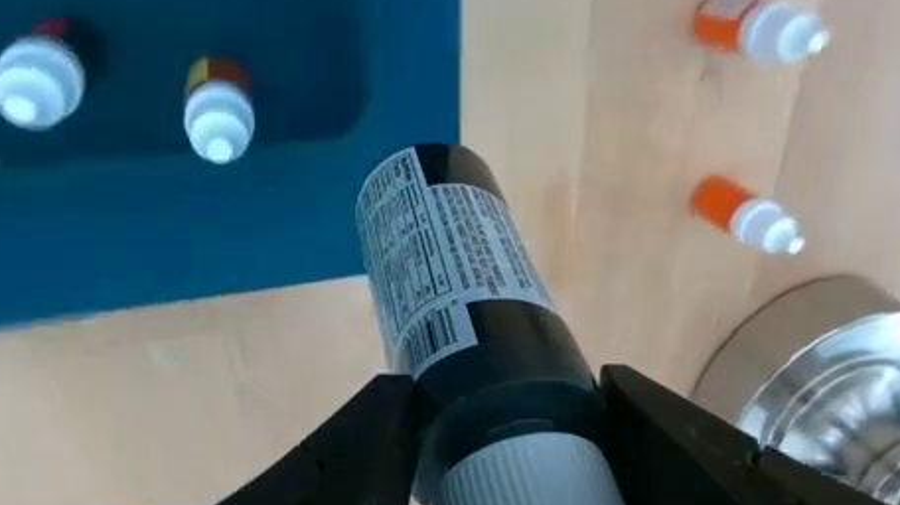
1. Given the orange white-capped bottle at (747, 216) and the white cap at (527, 504), return the one farther from the camera.
The orange white-capped bottle, it's more distant.
2. How wide is the orange white-capped bottle at (747, 216), so I know how far to open the claw?
That'd be about 1.8 cm.
3. Roughly how long would you say the orange white-capped bottle at (747, 216) is?
4.6 cm, roughly.
